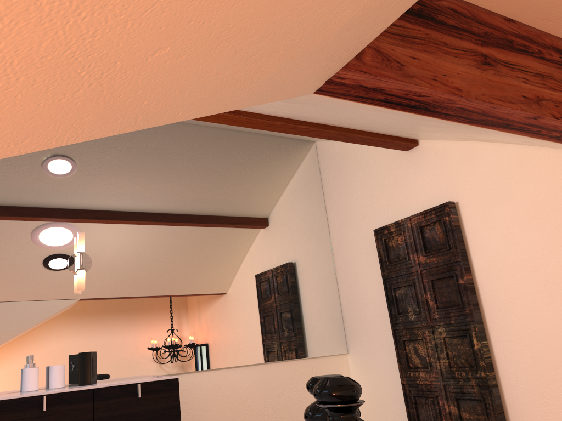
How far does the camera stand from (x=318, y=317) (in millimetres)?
3455

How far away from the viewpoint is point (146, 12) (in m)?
0.43

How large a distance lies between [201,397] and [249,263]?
2.98 feet

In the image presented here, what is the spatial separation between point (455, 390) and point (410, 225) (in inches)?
37.4

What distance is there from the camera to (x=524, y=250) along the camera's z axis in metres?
2.33

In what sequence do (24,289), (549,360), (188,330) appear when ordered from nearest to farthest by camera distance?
(549,360), (24,289), (188,330)

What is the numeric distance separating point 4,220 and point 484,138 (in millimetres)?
2536

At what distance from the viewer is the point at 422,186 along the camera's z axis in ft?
9.58

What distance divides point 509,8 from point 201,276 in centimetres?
222

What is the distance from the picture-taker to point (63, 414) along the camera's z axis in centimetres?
222

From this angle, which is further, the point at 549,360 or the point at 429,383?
the point at 429,383

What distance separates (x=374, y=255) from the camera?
327cm

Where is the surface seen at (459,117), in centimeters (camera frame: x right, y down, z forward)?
(54, -34, 146)

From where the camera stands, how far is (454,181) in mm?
2713

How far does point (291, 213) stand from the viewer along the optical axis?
11.8ft

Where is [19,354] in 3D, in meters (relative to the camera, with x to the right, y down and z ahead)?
(-1.35, 0.64, 2.51)

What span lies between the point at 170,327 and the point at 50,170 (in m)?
1.17

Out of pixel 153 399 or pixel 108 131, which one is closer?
pixel 108 131

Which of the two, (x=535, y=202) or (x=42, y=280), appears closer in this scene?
(x=535, y=202)

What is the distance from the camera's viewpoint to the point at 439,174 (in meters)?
2.81

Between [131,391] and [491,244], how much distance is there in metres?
1.95

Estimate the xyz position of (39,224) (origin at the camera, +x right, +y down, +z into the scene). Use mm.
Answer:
(-1357, -31, 2730)

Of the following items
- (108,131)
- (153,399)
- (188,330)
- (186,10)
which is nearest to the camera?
(186,10)
